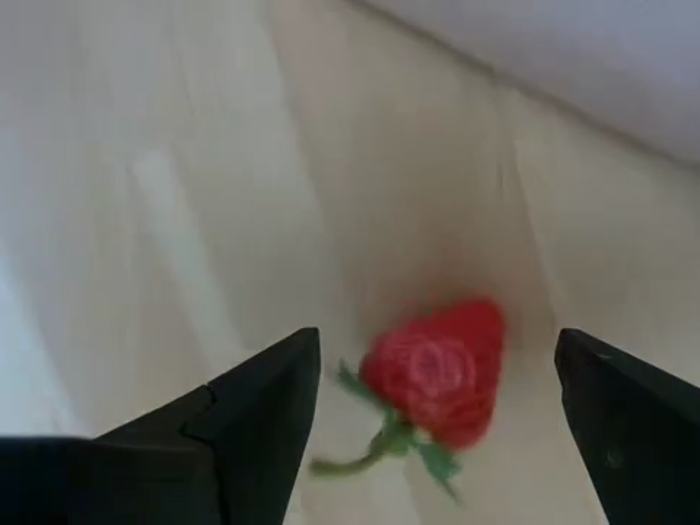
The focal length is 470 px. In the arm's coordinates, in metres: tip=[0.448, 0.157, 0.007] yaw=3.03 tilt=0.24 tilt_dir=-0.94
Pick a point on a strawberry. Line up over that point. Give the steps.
Strawberry: at (433, 372)
Where the gripper would land: (441, 349)
Gap right in the image: about -0.001 m
Gap up in the image: about -0.002 m
Image right, in the arm's axes = (cos(yaw), sin(yaw)) = (cos(3.03), sin(3.03)) = (-0.994, 0.111)
Image up, in the arm's axes = (-sin(yaw), cos(yaw)) = (-0.111, -0.994)
Move = gap right * image right + gap up * image up = -0.001 * (-0.994, 0.111) + (-0.002) * (-0.111, -0.994) = (0.001, 0.002) m
Goal = tip + move = (0.448, 0.157) + (0.001, 0.002) = (0.449, 0.159) m
Distance to move = sqrt(0.001^2 + 0.002^2) = 0.002 m
Lined up to begin with (within 0.02 m)? 0.002 < 0.02, so yes
